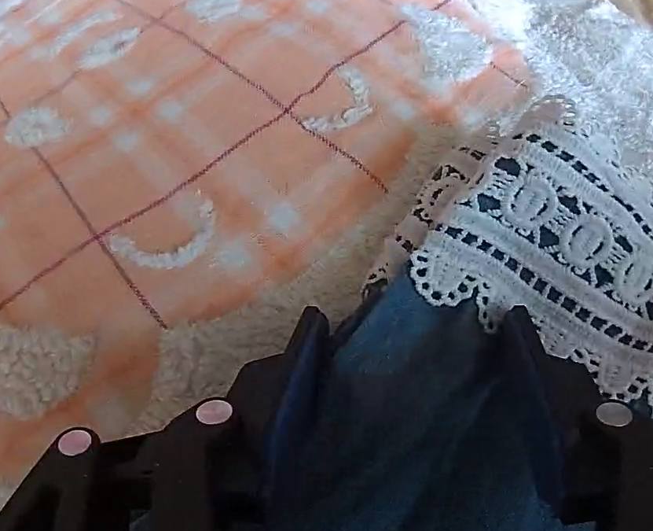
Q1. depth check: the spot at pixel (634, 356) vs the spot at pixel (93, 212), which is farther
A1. the spot at pixel (93, 212)

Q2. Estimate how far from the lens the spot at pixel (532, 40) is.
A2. ~17.5 centimeters

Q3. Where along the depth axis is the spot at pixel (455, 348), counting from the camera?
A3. ~10.4 centimeters

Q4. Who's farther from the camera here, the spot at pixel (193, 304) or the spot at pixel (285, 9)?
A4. the spot at pixel (285, 9)

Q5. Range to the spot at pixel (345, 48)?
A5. ~16.5 centimeters

